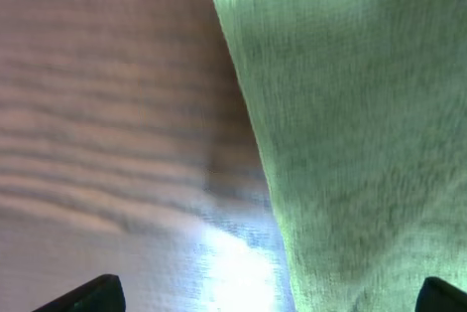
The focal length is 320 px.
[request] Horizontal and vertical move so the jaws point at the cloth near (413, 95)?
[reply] Right: 5.9 centimetres, up: 4.6 centimetres.
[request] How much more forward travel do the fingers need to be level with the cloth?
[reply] 5.8 centimetres.
